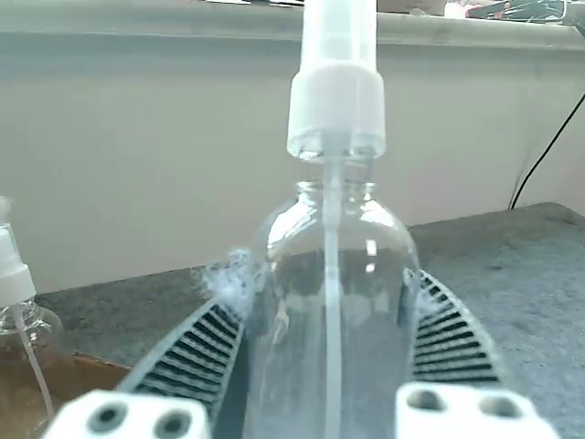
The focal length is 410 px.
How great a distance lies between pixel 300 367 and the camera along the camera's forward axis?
0.103 m

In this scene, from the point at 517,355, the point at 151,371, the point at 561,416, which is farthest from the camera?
the point at 517,355

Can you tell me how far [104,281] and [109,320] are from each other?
6.2 cm

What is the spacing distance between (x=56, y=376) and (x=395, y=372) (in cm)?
22.6

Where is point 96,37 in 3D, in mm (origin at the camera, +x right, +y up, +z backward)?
(-166, 154, -350)

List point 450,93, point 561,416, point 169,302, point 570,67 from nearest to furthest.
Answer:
1. point 561,416
2. point 169,302
3. point 450,93
4. point 570,67

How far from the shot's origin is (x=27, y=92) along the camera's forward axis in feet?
1.147

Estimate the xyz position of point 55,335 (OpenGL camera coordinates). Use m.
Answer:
(-0.137, -0.067, -0.239)

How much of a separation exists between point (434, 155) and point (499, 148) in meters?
0.116

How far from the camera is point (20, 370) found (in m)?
0.232

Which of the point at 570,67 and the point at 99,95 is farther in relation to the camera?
the point at 570,67

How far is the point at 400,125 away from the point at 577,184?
38.7 cm

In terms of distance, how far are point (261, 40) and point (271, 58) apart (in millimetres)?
19

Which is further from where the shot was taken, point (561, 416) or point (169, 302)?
point (169, 302)

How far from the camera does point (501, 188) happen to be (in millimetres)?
624

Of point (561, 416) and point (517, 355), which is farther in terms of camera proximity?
point (517, 355)

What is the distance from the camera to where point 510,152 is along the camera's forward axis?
603 mm

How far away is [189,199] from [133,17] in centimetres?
17.8

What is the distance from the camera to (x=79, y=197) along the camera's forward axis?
1.302ft

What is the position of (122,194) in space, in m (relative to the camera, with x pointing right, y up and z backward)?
(-0.169, 0.025, -0.412)

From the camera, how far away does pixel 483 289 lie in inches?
17.68

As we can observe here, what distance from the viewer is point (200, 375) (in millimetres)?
90

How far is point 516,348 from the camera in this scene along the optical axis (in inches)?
14.22
